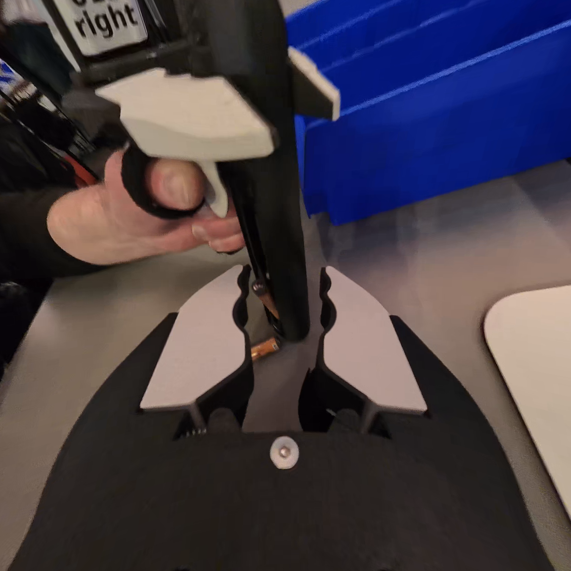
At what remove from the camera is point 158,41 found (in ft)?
0.49

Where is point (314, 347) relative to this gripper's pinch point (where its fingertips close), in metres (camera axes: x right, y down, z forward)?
(0.022, 0.056, 0.036)

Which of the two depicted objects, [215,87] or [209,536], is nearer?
[209,536]

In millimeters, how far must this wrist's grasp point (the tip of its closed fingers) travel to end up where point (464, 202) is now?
169

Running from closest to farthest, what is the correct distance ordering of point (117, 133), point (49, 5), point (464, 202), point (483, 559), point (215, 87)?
point (483, 559) → point (215, 87) → point (117, 133) → point (49, 5) → point (464, 202)

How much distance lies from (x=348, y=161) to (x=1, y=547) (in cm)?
38.1

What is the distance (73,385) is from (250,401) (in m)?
0.19

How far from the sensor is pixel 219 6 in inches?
2.42

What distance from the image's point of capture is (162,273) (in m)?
0.27

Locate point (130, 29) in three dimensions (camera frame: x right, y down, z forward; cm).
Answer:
(-8.7, -14.4, 13.4)

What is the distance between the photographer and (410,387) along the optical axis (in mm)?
67

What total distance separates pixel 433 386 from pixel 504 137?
0.19m

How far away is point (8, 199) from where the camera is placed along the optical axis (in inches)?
10.35

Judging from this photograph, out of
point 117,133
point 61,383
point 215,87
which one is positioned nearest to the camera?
point 215,87

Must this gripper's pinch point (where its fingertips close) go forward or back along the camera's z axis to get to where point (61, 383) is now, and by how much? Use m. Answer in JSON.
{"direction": "forward", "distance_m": 0.097}

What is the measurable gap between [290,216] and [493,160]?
7.03 inches

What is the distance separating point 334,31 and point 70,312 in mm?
434

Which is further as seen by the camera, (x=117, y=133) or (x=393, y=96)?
(x=393, y=96)

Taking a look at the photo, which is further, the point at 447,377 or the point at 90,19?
the point at 90,19

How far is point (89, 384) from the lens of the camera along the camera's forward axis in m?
0.23

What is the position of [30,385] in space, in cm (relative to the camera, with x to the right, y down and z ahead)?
(-27.0, 10.6, 25.4)

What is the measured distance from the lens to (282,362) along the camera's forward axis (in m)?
0.18

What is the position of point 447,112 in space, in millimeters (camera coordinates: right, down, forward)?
(94, -101, 140)

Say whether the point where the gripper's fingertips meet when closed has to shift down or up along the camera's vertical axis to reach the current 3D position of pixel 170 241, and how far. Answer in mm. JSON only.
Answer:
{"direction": "up", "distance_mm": 27}

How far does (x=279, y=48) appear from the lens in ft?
0.23

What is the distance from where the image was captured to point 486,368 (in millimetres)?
142

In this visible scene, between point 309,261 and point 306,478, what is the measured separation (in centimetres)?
18.4
